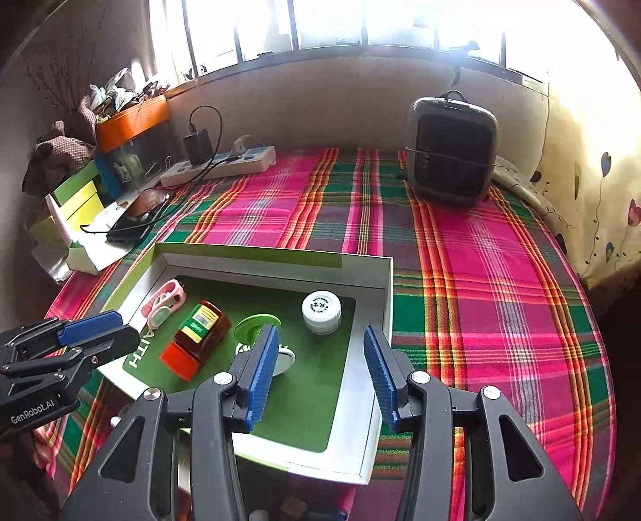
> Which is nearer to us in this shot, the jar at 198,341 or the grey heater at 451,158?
jar
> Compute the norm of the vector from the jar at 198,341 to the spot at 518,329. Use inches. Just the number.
9.9
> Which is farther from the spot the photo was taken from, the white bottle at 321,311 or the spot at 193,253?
spot at 193,253
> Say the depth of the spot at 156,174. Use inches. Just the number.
20.8
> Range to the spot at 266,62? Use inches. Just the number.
14.9
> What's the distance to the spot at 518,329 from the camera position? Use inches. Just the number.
6.1
